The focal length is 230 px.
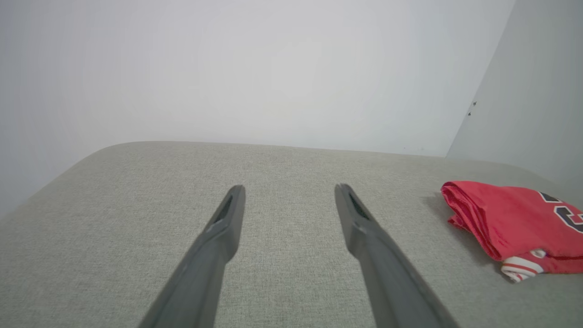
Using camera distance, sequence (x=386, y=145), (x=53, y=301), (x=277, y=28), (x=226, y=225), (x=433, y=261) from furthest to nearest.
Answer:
1. (x=386, y=145)
2. (x=277, y=28)
3. (x=433, y=261)
4. (x=53, y=301)
5. (x=226, y=225)

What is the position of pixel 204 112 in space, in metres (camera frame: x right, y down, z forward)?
(-0.261, -0.156, 0.672)

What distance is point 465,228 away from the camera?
30.2 centimetres

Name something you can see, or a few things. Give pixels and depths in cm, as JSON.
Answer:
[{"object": "garment", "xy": [508, 223], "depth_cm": 28.0}]

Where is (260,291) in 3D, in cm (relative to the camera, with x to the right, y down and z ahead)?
(-3.1, 12.4, 22.2)

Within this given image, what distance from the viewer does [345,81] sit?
67.7 centimetres

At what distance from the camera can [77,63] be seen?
0.557m

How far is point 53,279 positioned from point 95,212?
9.9cm

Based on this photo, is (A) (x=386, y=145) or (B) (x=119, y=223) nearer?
(B) (x=119, y=223)

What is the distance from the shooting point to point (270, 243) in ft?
0.882

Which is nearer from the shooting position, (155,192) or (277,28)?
(155,192)

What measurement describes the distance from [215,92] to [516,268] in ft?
2.312

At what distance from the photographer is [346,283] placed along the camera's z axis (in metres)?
0.239

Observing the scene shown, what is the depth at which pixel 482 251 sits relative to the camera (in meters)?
0.290

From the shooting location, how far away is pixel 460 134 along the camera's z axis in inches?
32.67

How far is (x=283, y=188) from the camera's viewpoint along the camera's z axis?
1.193 feet

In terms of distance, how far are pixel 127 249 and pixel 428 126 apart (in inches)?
35.16

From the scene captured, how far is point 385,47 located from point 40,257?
2.648 ft
